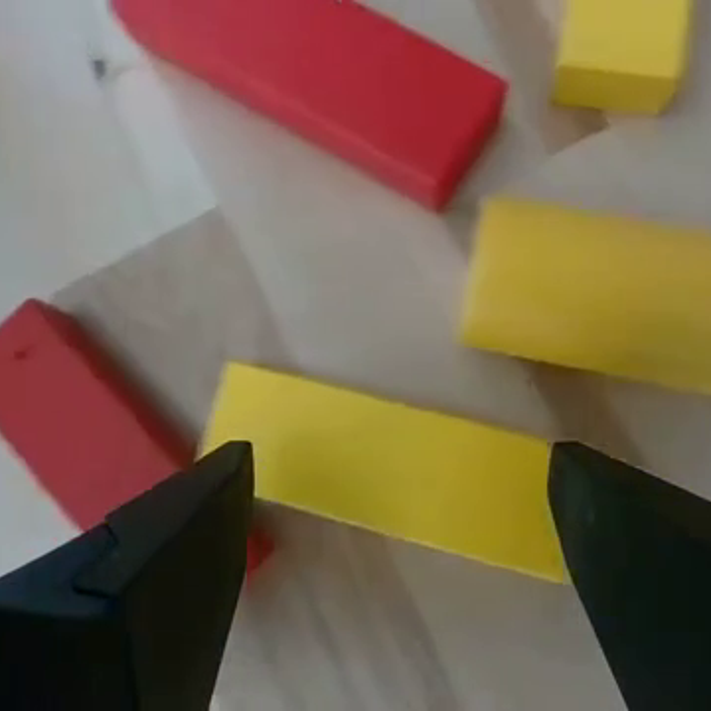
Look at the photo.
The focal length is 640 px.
1. In a copy of this image mirrored top-to-bottom, is the red block at column 85, row 427 to the left or right of the yellow block at column 401, row 471?
left
2. If a visual-servo error is the red block at column 85, row 427's pixel position minus the yellow block at column 401, row 471's, does the x part of that error point right or left?
left
